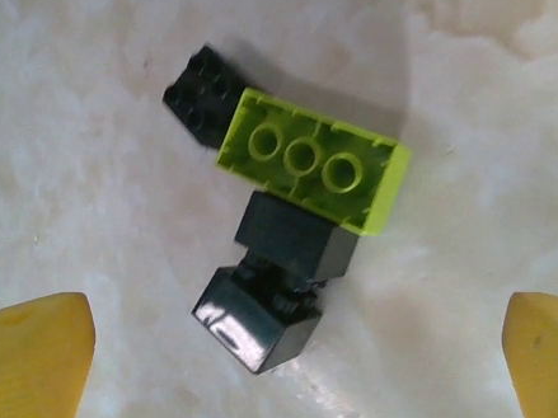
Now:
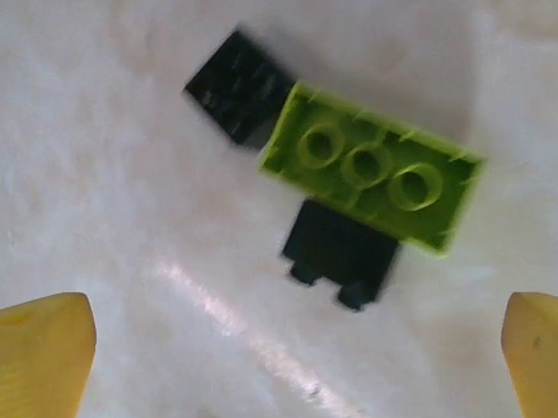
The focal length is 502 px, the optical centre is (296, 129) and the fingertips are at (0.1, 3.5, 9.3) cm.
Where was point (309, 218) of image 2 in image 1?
[257, 206]
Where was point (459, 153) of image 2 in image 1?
[378, 137]
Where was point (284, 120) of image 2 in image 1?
[235, 121]
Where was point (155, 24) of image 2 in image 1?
[151, 52]
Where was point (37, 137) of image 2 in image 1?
[59, 153]
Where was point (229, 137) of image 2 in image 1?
[197, 140]
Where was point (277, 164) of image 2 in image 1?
[229, 160]
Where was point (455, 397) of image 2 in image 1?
[397, 372]
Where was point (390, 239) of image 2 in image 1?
[327, 221]
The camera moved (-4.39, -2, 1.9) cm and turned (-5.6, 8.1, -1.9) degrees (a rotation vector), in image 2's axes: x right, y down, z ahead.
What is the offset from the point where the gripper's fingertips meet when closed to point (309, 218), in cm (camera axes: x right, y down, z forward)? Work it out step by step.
Match in image 1: (257, 206)
Lens distortion: small
Without the rotation = (257, 206) rotated by (5.6, -8.1, 1.9) degrees = (183, 155)
Shift in x = 183 − 309 = -126 px
Pixels from centre = 183 − 296 = -113 px
Depth = (focal length × move right − pixels from centre × move ahead) ÷ shift = (502 × (-4.39) − (-113) × 1.9) ÷ (-126) = (-2203.78 − (-214.7)) ÷ (-126) = -1989.08 ÷ (-126) = 15.8 cm
Right of the camera = (x − centre x) × depth ÷ focal length = (309 − 296) × 15.8 ÷ 502 = 0.4 cm
Down from the camera = (y − centre y) × depth ÷ focal length = (218 − 129) × 15.8 ÷ 502 = 2.8 cm
Offset = (right, down, depth) − fingertips = (0.4, 2.8, 15.8) − (0.1, 3.5, 9.3) = (0.3, -0.7, 6.5) cm
Between the fingers? no
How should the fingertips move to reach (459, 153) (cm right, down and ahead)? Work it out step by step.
Match in image 1: (378, 137)
Lens distortion: small
Without the rotation = (378, 137) rotated by (5.6, -8.1, 1.9) degrees = (307, 90)
Shift in x = 307 − 459 = -152 px
Pixels from centre = 307 − 296 = 11 px
Depth = (focal length × move right − pixels from centre × move ahead) ÷ shift = (502 × (-4.39) − 11 × 1.9) ÷ (-152) = (-2203.78 − 20.9) ÷ (-152) = -2224.68 ÷ (-152) = 14.6 cm
Right of the camera = (x − centre x) × depth ÷ focal length = (459 − 296) × 14.6 ÷ 502 = 4.7 cm
Down from the camera = (y − centre y) × depth ÷ focal length = (153 − 129) × 14.6 ÷ 502 = 0.7 cm
Offset = (right, down, depth) − fingertips = (4.7, 0.7, 14.6) − (0.1, 3.5, 9.3) = (4.6, -2.8, 5.3) cm
Between the fingers? no
